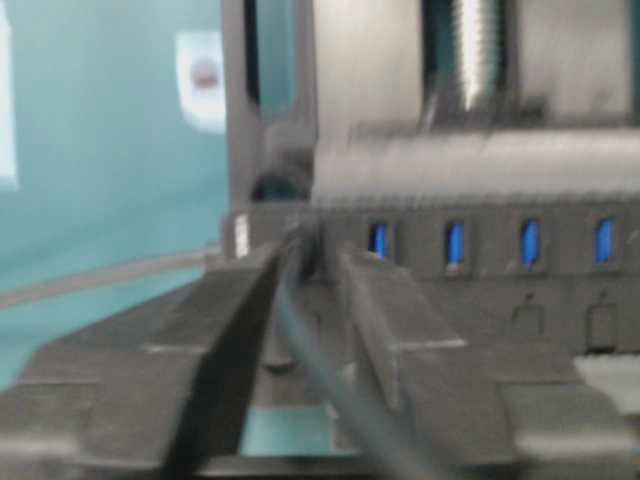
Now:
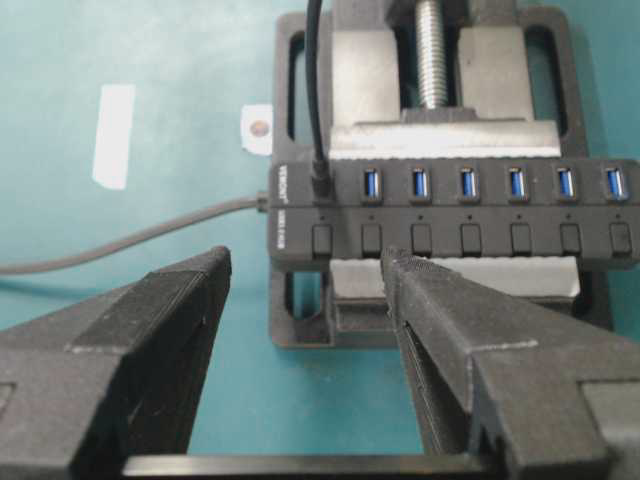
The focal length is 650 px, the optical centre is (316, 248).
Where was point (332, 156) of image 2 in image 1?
[318, 194]
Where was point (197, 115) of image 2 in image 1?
[109, 58]
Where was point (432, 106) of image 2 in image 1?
[476, 87]
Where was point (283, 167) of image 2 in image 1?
[242, 218]
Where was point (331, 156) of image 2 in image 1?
[317, 193]
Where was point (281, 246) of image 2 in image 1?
hidden
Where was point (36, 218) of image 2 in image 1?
out of view
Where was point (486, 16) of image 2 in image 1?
out of view
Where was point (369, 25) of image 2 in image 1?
out of view
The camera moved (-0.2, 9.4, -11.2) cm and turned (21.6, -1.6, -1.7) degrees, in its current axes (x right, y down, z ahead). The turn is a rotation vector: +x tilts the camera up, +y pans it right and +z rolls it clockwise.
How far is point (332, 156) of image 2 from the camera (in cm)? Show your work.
Same point in image 1: (318, 194)
Lens distortion: small
Without the rotation = (318, 194) rotated by (-21.6, 1.6, 1.7) degrees = (335, 445)
Shift in y = 445 - 156 = 289 px
Pixels from centre = 445 - 248 = 197 px
Depth = (focal length * move down - pixels from centre * move ahead) / shift = (650 * 9.4 - 197 * (-11.2)) / 289 = (6110 - (-2206.4)) / 289 = 8316.4 / 289 = 28.8 cm
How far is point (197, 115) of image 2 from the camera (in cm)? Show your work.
Same point in image 1: (109, 58)
Lens distortion: small
Without the rotation = (109, 58) rotated by (-21.6, 1.6, 1.7) degrees = (138, 303)
Shift in y = 303 - 115 = 188 px
Pixels from centre = 303 - 248 = 55 px
Depth = (focal length * move down - pixels from centre * move ahead) / shift = (650 * 9.4 - 55 * (-11.2)) / 188 = (6110 - (-616)) / 188 = 6726 / 188 = 35.8 cm
